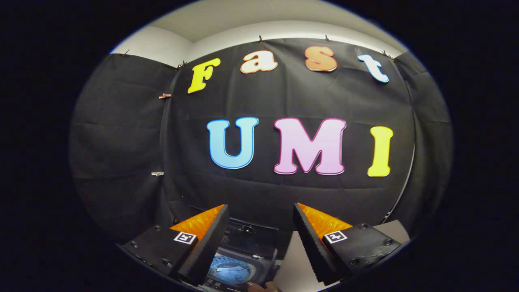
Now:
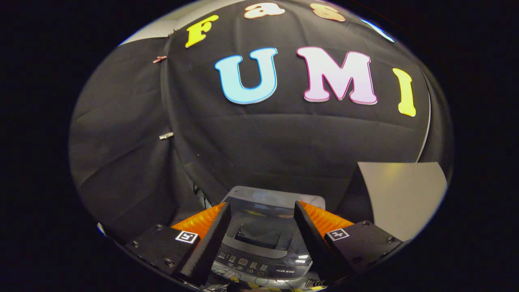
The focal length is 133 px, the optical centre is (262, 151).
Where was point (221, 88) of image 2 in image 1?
[208, 149]
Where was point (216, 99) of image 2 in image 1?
[203, 157]
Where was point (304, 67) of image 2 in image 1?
[278, 140]
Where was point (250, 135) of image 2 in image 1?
[226, 193]
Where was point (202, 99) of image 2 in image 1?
[192, 153]
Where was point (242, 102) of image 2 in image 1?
[223, 166]
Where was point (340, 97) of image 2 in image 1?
[306, 170]
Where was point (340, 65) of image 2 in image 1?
[312, 138]
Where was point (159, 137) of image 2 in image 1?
[151, 173]
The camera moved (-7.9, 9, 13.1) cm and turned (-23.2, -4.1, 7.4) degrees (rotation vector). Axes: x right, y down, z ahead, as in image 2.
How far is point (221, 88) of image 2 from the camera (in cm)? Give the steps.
Match in image 1: (208, 149)
Lens distortion: too large to triangulate
Estimated depth ≈ 59.8 cm
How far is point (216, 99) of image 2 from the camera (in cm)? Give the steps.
Match in image 1: (203, 157)
Lens distortion: too large to triangulate
Estimated depth ≈ 63.8 cm
